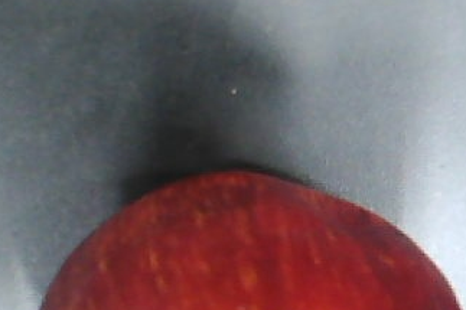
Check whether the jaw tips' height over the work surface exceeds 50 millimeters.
No
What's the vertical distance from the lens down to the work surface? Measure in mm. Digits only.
134
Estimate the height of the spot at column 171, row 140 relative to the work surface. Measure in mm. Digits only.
0
